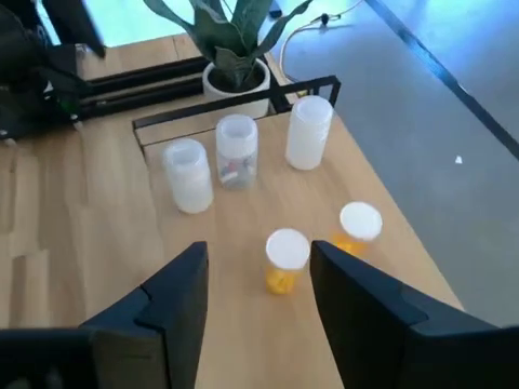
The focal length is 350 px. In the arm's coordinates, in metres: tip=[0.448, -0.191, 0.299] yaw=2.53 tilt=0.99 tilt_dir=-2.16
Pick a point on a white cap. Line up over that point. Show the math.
White cap: at (360, 216)
Going straight down, the gripper lands at: (254, 359)
Offset right in the image ~ 0.069 m
Offset up in the image ~ 0.071 m
Image right, in the arm's axes = (cos(yaw), sin(yaw)) = (cos(2.53), sin(2.53)) = (-0.819, 0.574)
Image up, in the arm's axes = (-sin(yaw), cos(yaw)) = (-0.574, -0.819)
Move = offset right * image right + offset up * image up = 0.069 * (-0.819, 0.574) + 0.071 * (-0.574, -0.819) = (-0.097, -0.019) m
New position = tip + move = (0.448, -0.191) + (-0.097, -0.019) = (0.351, -0.210) m
Distance to move = sqrt((-0.097)**2 + (-0.019)**2) = 0.099 m
Already lined up (within 0.02 m)? 0.099 >= 0.02, so no
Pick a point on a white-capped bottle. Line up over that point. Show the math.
White-capped bottle: at (185, 158)
Going straight down, the gripper lands at: (254, 359)
Offset right in the image ~ -0.048 m
Offset up in the image ~ 0.126 m
Image right, in the arm's axes = (cos(yaw), sin(yaw)) = (cos(2.53), sin(2.53)) = (-0.819, 0.574)
Image up, in the arm's axes = (-sin(yaw), cos(yaw)) = (-0.574, -0.819)
Move = offset right * image right + offset up * image up = -0.048 * (-0.819, 0.574) + 0.126 * (-0.574, -0.819) = (-0.033, -0.131) m
New position = tip + move = (0.448, -0.191) + (-0.033, -0.131) = (0.415, -0.322) m
Distance to move = sqrt((-0.033)**2 + (-0.131)**2) = 0.135 m
Already lined up (within 0.02 m)? 0.135 >= 0.02, so no
